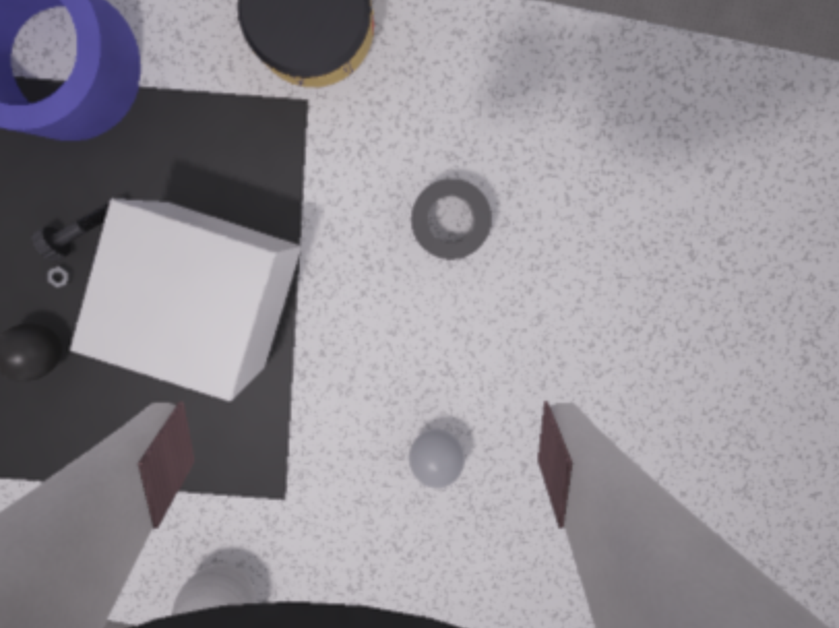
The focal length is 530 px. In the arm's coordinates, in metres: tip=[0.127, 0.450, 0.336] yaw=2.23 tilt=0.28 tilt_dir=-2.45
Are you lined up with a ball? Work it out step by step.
Ball: at (437, 459)
Where the gripper would land: (398, 283)
Gap right in the picture ≈ 0.027 m
Gap up in the picture ≈ -0.114 m
Picture right, in the arm's axes = (cos(yaw), sin(yaw)) = (cos(2.23), sin(2.23)) = (-0.612, 0.790)
Picture up, in the arm's axes = (-sin(yaw), cos(yaw)) = (-0.790, -0.612)
Move = gap right · picture right + gap up · picture up = 0.027 · (-0.612, 0.790) + (-0.114) · (-0.790, -0.612) = (0.074, 0.091) m
Target = tip + move = (0.127, 0.450) + (0.074, 0.091) = (0.201, 0.541) m
Length of the move = √(0.074² + 0.091²) = 0.117 m
Lined up (within 0.02 m)? 0.117 ≥ 0.02, so no
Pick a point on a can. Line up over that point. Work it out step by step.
Can: at (306, 11)
Where the gripper would land: (398, 283)
Gap right in the picture ≈ -0.056 m
Gap up in the picture ≈ 0.175 m
Picture right, in the arm's axes = (cos(yaw), sin(yaw)) = (cos(2.23), sin(2.23)) = (-0.612, 0.790)
Picture up, in the arm's axes = (-sin(yaw), cos(yaw)) = (-0.790, -0.612)
Move = gap right · picture right + gap up · picture up = -0.056 · (-0.612, 0.790) + 0.175 · (-0.790, -0.612) = (-0.104, -0.151) m
Target = tip + move = (0.127, 0.450) + (-0.104, -0.151) = (0.023, 0.299) m
Length of the move = √((-0.104)² + (-0.151)²) = 0.183 m
Lined up already (within 0.02 m)? 0.183 ≥ 0.02, so no
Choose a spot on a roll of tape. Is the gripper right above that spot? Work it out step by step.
Roll of tape: at (478, 220)
Where the gripper would land: (398, 283)
Gap right in the picture ≈ 0.054 m
Gap up in the picture ≈ 0.045 m
Picture right, in the arm's axes = (cos(yaw), sin(yaw)) = (cos(2.23), sin(2.23)) = (-0.612, 0.790)
Picture up, in the arm's axes = (-sin(yaw), cos(yaw)) = (-0.790, -0.612)
Move = gap right · picture right + gap up · picture up = 0.054 · (-0.612, 0.790) + 0.045 · (-0.790, -0.612) = (-0.069, 0.015) m
Target = tip + move = (0.127, 0.450) + (-0.069, 0.015) = (0.058, 0.465) m
Length of the move = √((-0.069)² + 0.015²) = 0.071 m
Lined up (within 0.02 m)? 0.071 ≥ 0.02, so no
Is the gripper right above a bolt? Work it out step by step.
Bolt: at (63, 238)
Where the gripper would land: (398, 283)
Gap right in the picture ≈ -0.230 m
Gap up in the picture ≈ 0.033 m
Picture right, in the arm's axes = (cos(yaw), sin(yaw)) = (cos(2.23), sin(2.23)) = (-0.612, 0.790)
Picture up, in the arm's axes = (-sin(yaw), cos(yaw)) = (-0.790, -0.612)
Move = gap right · picture right + gap up · picture up = -0.230 · (-0.612, 0.790) + 0.033 · (-0.790, -0.612) = (0.115, -0.202) m
Target = tip + move = (0.127, 0.450) + (0.115, -0.202) = (0.242, 0.248) m
Length of the move = √(0.115² + (-0.202)²) = 0.232 m
Lined up (within 0.02 m)? 0.232 ≥ 0.02, so no
